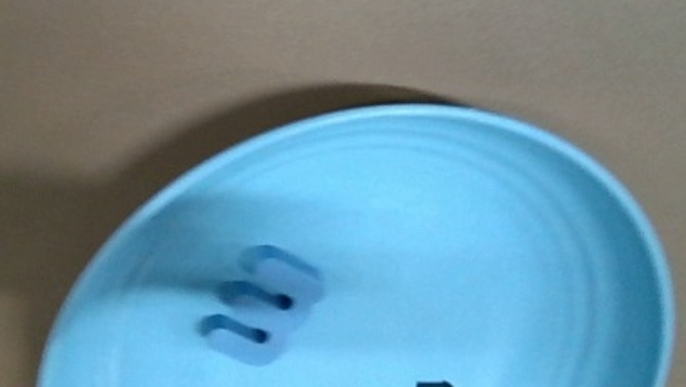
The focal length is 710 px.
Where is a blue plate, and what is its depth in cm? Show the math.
Pixel: (469, 300)
Edge pixels: (49, 337), (672, 337)
Size in the image = 672 - 49 = 623 px
Real size: about 19.2 cm
Depth = focal length * real size / size in the image = 710 * 19.2 / 623 = 21.9 cm
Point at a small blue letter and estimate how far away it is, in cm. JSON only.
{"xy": [262, 304], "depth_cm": 21.2}
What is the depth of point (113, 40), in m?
0.188
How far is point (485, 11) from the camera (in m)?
0.200
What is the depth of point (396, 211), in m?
0.215
